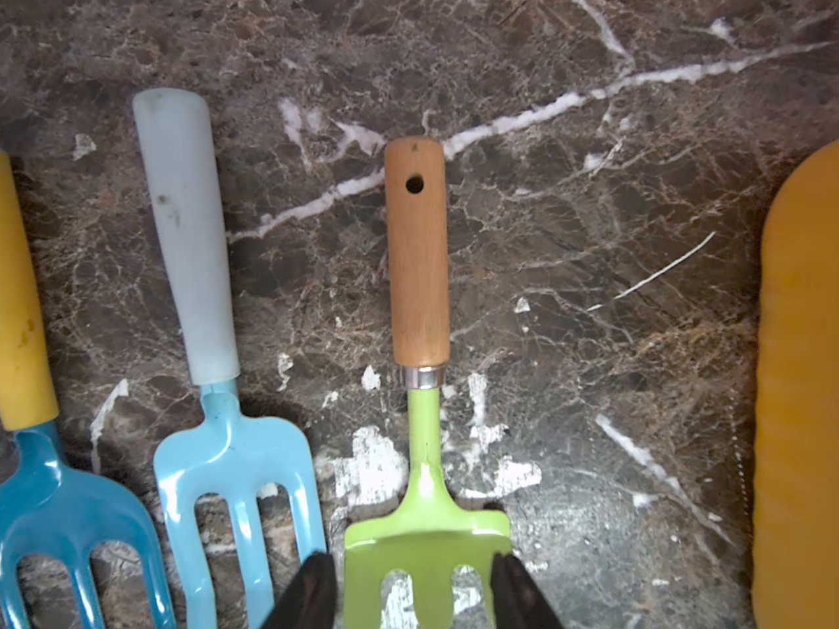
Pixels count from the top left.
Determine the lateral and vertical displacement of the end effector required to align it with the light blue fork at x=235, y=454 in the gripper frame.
7.2cm left and 3.7cm down.
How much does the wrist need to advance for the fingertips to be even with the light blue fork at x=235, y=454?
7.8cm.
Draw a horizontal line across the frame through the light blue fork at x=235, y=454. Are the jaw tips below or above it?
Below.
